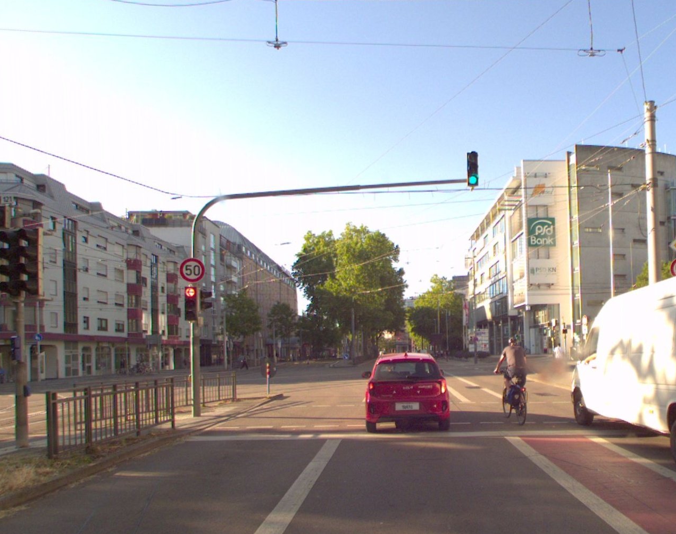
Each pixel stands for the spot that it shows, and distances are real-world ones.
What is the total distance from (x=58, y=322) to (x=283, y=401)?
1598 inches

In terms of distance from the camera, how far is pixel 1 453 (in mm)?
8851

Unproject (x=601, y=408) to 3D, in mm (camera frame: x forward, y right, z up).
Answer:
(8415, 4762, -2471)

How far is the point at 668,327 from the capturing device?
20.5 ft

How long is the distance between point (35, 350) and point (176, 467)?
162 ft

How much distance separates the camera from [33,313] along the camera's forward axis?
4571 cm

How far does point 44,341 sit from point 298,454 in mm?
46721

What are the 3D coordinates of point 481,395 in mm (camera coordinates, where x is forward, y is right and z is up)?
(16215, 4820, -4173)

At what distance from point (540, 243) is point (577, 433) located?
59.0 meters

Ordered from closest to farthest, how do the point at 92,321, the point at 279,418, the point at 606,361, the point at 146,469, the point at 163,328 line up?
1. the point at 146,469
2. the point at 606,361
3. the point at 279,418
4. the point at 92,321
5. the point at 163,328

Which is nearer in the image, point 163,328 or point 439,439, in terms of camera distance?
point 439,439

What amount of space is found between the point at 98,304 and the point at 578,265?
171 ft

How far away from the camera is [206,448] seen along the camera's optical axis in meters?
8.54

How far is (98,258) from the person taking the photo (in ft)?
189

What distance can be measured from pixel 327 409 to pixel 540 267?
55.7 metres

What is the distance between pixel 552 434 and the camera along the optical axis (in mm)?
8271

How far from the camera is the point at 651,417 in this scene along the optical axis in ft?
21.3

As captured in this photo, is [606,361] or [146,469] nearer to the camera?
[146,469]

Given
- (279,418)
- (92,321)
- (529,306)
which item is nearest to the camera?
(279,418)

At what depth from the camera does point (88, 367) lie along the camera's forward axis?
5792cm

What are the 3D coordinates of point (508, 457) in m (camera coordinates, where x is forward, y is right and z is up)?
(6.63, 2.39, -2.60)

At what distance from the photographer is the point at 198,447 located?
875 centimetres

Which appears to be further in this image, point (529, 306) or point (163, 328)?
point (163, 328)
